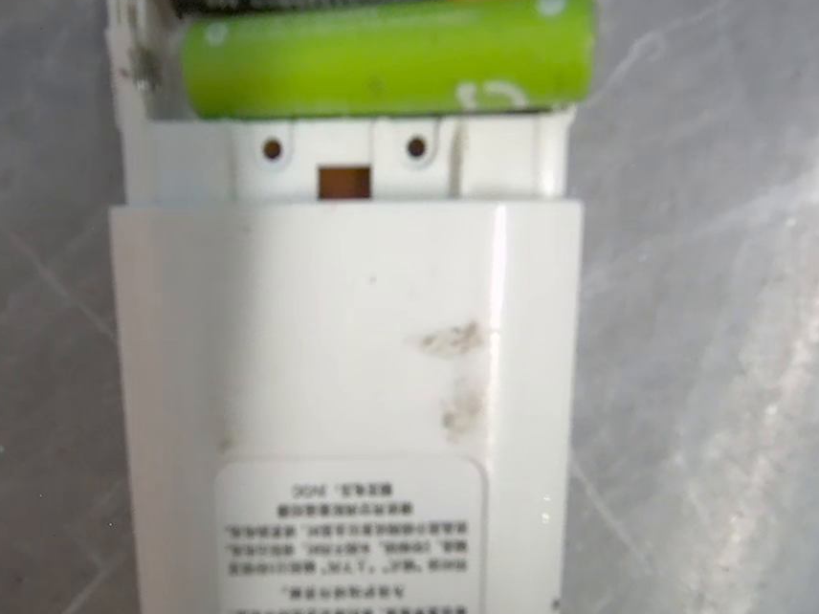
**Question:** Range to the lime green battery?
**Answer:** 69 millimeters.

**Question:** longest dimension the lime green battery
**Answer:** 44 millimeters.

